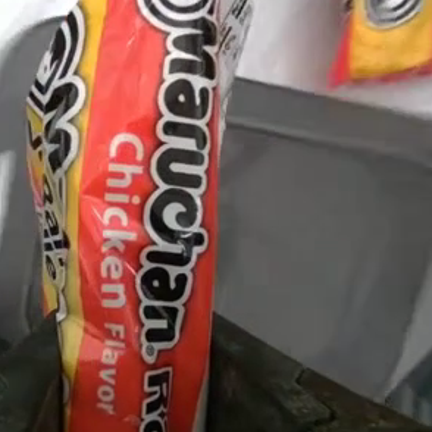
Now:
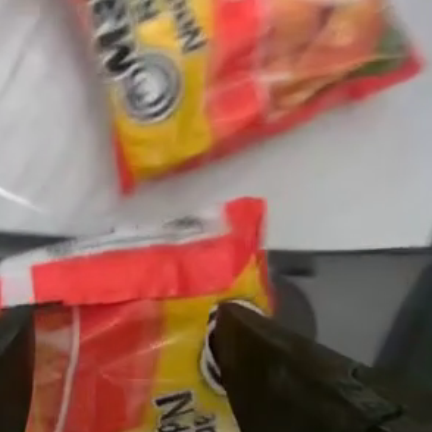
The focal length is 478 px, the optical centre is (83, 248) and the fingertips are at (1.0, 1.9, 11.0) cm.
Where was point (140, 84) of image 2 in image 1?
out of view
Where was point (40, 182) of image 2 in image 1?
[248, 65]
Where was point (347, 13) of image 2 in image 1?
out of view
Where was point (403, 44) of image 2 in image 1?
out of view
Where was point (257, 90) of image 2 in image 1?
out of view
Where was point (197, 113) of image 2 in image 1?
[427, 27]
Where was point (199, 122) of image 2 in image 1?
[425, 36]
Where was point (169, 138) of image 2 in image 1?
[394, 46]
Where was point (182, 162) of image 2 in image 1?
[394, 71]
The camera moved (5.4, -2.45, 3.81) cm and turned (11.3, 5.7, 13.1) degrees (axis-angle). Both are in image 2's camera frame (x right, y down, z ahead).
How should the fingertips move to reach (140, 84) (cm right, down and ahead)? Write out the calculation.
Match in image 1: out of view, so can't triangulate
Depth: about 16.1 cm
Right of the camera = (x - centre x) * depth / focal length = (140 - 83) * 16.1 / 478 = 1.9 cm
Down from the camera = (y - centre y) * depth / focal length = (84 - 248) * 16.1 / 478 = -5.5 cm
From the fingertips = (right, down, depth) - fingertips = (1.9, -5.5, 16.1) - (1.0, 1.9, 11.0) = (0.9, -7.4, 5.1) cm
Between the fingers? no
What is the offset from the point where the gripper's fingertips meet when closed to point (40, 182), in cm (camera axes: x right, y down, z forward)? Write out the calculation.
Match in image 1: (248, 65)
Lens distortion: small
Corrected for the turn = (248, 65) rotated by (-11.3, -5.7, -13.1) degrees = (157, 145)
Parallax in x = 157 - 40 = 117 px
Pixels from centre = 157 - 83 = 74 px
Depth = (focal length * move right - pixels from centre * move ahead) / parallax = (478 * 5.4 - 74 * 3.81) / 117 = (2581.2 - 281.94) / 117 = 2299.26 / 117 = 19.7 cm
Right of the camera = (x - centre x) * depth / focal length = (40 - 83) * 19.7 / 478 = -1.8 cm
Down from the camera = (y - centre y) * depth / focal length = (182 - 248) * 19.7 / 478 = -2.7 cm
From the fingertips = (right, down, depth) - fingertips = (-1.8, -2.7, 19.7) - (1.0, 1.9, 11.0) = (-2.8, -4.6, 8.7) cm
Between the fingers? no
